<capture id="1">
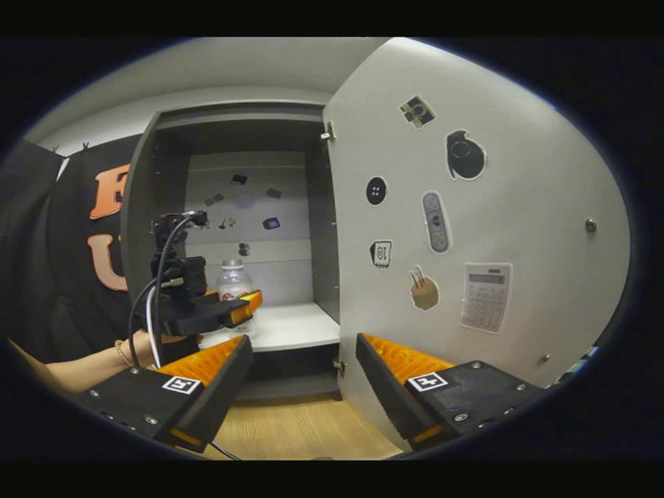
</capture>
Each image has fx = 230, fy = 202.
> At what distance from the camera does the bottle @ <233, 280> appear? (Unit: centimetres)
16.7 centimeters.
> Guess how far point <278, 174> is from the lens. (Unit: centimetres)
26.9 centimeters.
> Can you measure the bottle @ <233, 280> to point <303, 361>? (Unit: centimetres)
18.0 centimeters.
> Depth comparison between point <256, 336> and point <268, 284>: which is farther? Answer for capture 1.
Point <268, 284>.
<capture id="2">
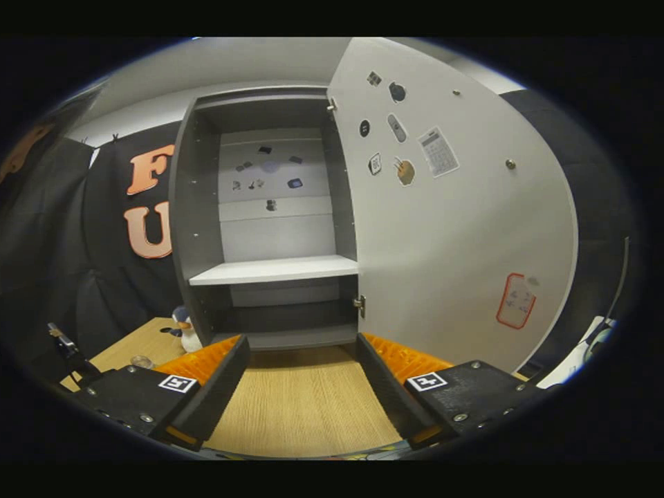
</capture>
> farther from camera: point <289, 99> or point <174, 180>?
Point <289, 99>.
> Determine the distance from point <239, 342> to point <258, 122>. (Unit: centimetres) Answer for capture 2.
31.7 centimeters.
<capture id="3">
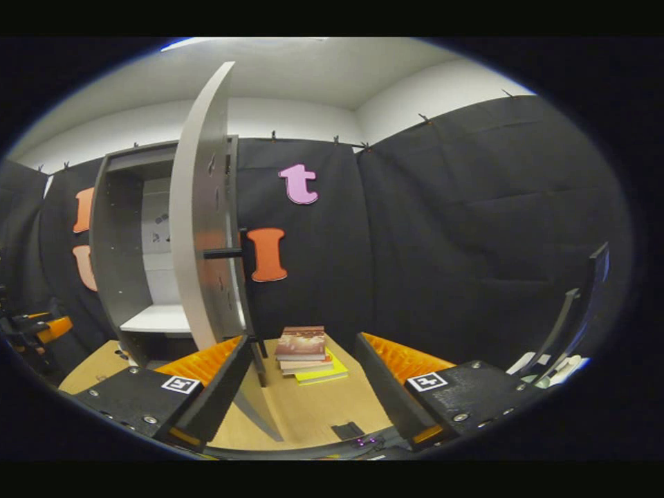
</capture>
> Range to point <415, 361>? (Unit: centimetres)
8.8 centimeters.
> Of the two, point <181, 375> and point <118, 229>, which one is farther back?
Point <118, 229>.
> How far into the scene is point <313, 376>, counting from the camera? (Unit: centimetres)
25.3 centimeters.
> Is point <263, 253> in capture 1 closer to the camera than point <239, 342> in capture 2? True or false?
False.
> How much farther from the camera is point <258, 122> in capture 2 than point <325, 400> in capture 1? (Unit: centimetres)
5.2 centimeters.
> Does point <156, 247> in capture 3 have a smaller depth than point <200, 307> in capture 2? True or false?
False.
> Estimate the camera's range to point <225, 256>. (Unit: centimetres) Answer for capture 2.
28.5 centimeters.
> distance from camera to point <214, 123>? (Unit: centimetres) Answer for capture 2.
22.8 centimeters.
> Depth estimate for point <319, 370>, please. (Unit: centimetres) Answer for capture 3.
26.1 centimeters.
